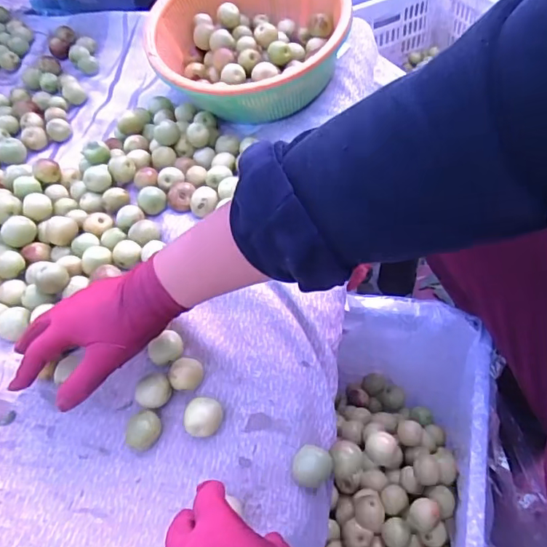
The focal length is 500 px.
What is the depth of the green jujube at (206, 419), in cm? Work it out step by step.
Opposite edges: (203, 396), (203, 438)
Physical span ≈ 3.4 cm
Apparent span = 438 - 396 = 42 px
Depth = focal length * physical span / apparent span = 500 * 3.4 / 42 = 40.5 cm
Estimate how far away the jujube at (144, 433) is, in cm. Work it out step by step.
Opposite edges: (143, 409), (143, 451)
Physical span ≈ 3.4 cm
Apparent span = 451 - 409 = 42 px
Depth = focal length * physical span / apparent span = 500 * 3.4 / 42 = 40.5 cm
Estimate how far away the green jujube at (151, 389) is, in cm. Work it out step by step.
Opposite edges: (135, 391), (172, 391)
Physical span ≈ 3.2 cm
Apparent span = 172 - 135 = 37 px
Depth = focal length * physical span / apparent span = 500 * 3.2 / 37 = 43.2 cm
